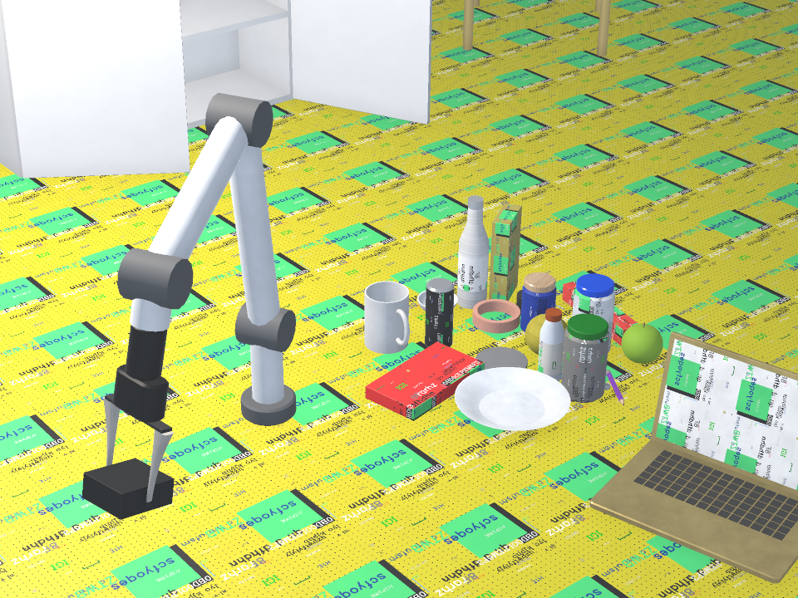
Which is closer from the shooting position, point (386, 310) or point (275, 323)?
point (275, 323)

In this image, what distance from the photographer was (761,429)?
252.3cm

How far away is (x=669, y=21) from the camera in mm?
4573

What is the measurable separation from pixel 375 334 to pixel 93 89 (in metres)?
1.03

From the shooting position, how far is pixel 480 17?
4.58 meters

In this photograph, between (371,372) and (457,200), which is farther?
(457,200)

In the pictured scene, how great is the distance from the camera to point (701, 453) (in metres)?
2.60

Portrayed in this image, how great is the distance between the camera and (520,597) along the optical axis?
230.4 centimetres

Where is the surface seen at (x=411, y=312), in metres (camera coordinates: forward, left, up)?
(3.045, -0.026, -0.027)

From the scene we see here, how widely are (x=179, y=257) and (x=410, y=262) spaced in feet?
3.66

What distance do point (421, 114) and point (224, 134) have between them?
157.6 centimetres

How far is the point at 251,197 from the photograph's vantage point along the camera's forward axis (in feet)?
8.03

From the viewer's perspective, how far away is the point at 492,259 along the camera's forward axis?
3.03m

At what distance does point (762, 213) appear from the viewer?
3448 mm

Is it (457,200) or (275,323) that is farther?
(457,200)

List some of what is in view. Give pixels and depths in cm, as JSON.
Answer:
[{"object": "mug", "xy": [386, 317], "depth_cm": 286.8}, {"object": "coaster", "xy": [502, 358], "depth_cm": 289.0}]

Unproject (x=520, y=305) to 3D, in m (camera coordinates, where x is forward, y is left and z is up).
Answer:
(3.031, -0.242, -0.012)

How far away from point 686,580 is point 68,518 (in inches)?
38.70
